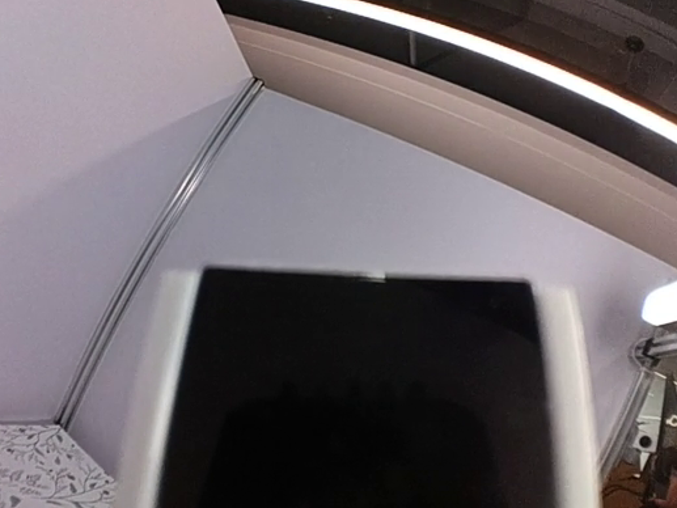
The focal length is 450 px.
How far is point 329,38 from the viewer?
2699 millimetres

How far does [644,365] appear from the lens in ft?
2.250

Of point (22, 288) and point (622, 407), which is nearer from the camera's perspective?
point (22, 288)

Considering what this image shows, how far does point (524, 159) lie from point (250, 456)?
2.578 m

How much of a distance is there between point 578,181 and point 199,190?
6.983 feet

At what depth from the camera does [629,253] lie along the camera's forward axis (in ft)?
2.556

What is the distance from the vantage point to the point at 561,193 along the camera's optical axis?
7.768 feet

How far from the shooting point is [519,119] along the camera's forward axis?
7.384 feet

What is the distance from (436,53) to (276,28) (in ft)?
3.470

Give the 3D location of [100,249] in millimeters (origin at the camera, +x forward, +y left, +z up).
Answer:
(809, 476, 5)

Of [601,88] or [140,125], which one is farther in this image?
[601,88]

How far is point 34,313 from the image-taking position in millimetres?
704

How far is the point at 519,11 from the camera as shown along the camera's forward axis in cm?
216.1

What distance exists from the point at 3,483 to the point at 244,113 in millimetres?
916

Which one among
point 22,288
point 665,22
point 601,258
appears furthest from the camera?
point 665,22

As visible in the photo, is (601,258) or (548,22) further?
(548,22)

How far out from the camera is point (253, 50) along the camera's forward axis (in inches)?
109.99

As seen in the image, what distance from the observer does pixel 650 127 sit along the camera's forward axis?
1.644 m

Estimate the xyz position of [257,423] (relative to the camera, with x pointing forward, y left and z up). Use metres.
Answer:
(0.072, 0.014, -0.029)

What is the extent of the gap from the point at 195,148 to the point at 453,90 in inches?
72.52

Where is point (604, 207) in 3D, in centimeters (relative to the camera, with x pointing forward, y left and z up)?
(227.0, -154.1, 25.8)

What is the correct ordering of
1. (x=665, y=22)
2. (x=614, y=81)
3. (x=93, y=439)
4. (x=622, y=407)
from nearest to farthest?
(x=622, y=407)
(x=93, y=439)
(x=665, y=22)
(x=614, y=81)

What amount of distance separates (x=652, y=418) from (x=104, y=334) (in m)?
1.142
